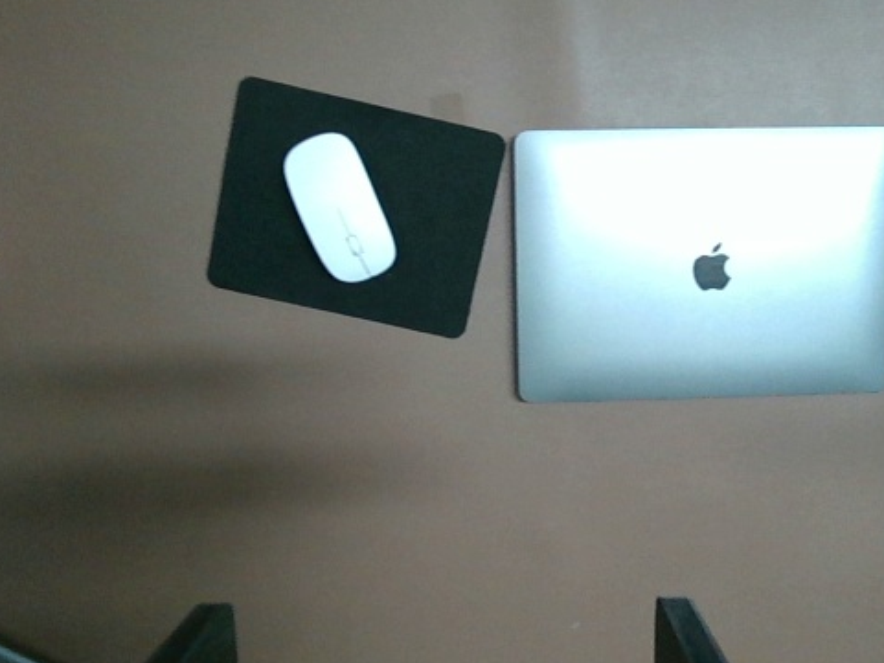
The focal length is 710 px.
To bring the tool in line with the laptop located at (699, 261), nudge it right.
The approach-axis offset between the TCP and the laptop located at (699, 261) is 404 mm.
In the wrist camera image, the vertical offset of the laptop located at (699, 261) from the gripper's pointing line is 95 mm up.
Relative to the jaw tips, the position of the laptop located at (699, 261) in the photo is higher.
